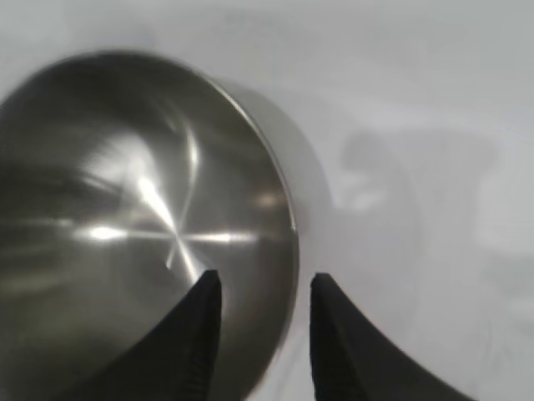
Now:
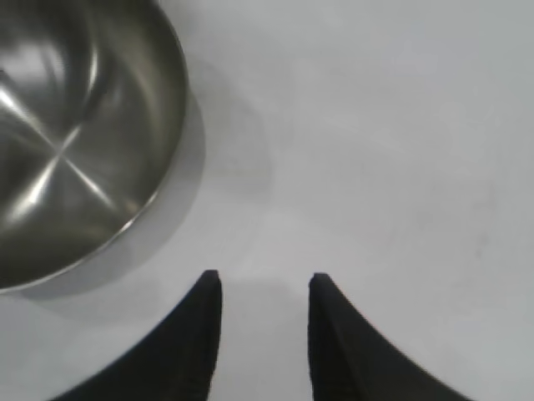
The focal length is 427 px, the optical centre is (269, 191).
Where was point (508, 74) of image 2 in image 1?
[519, 213]
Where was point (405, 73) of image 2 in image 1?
[368, 223]
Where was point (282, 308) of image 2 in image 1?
out of view
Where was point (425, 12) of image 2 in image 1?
[399, 125]
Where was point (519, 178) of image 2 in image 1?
out of view
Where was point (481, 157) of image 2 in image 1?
[465, 343]
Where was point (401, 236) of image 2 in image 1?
out of view
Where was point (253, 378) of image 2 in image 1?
out of view
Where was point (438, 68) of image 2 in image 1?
[413, 212]
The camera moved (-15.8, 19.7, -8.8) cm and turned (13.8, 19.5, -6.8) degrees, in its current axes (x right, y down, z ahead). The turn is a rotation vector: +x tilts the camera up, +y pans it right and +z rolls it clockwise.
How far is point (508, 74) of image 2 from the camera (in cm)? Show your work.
In image 1: (519, 213)
Lens distortion: small
Without the rotation = (519, 213) rotated by (-13.8, -19.5, 6.8) degrees = (348, 330)
Disparity in y = 330 − 74 = 256 px
Pixels from centre = 330 − 191 = 139 px
Depth = (focal length × move down − pixels from centre × move ahead) / disparity = (427 × 19.7 − 139 × (-8.8)) / 256 = (8411.9 − (-1223.2)) / 256 = 9635.1 / 256 = 37.6 cm
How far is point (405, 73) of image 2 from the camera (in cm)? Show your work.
In image 1: (368, 223)
Lens distortion: small
Without the rotation = (368, 223) rotated by (-13.8, -19.5, 6.8) degrees = (211, 333)
Disparity in y = 333 − 73 = 260 px
Pixels from centre = 333 − 191 = 142 px
Depth = (focal length × move down − pixels from centre × move ahead) / disparity = (427 × 19.7 − 142 × (-8.8)) / 260 = (8411.9 − (-1249.6)) / 260 = 9661.5 / 260 = 37.2 cm
